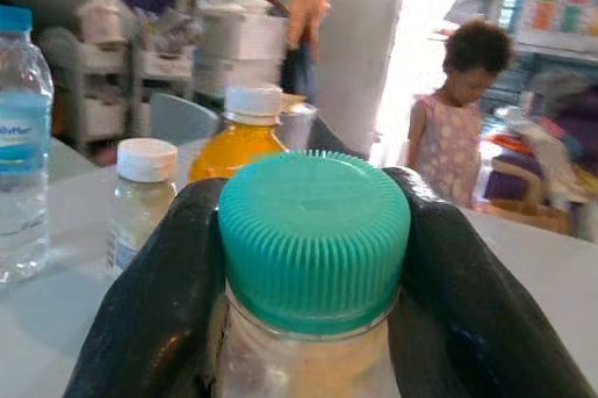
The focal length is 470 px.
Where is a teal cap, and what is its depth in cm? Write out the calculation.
Location: (316, 222)
Endpoints: (223, 243), (406, 243)
Apparent size = 406 − 223 = 183 px
Real size ≈ 2.8 cm
Distance from the camera = focal length × real size / apparent size = 470 × 2.8 / 183 = 7.2 cm
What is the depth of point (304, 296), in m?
0.068
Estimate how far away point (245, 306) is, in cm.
7.4
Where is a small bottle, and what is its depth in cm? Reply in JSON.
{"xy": [146, 160], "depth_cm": 30.9}
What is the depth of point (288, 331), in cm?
7.2
